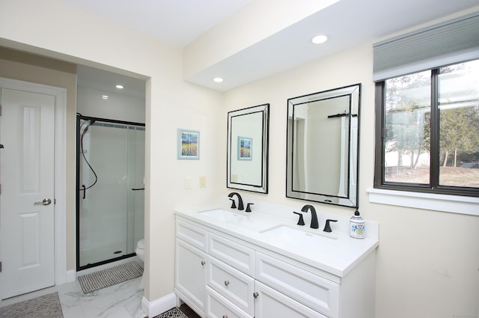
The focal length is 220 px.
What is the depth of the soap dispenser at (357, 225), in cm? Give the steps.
Opposite edges: (357, 210), (357, 238)
Physical span ≈ 19.4 cm
Span in pixels = 238 − 210 = 28 px
Depth = focal length × physical span ÷ span in pixels = 220 × 19.4 ÷ 28 = 152.4 cm
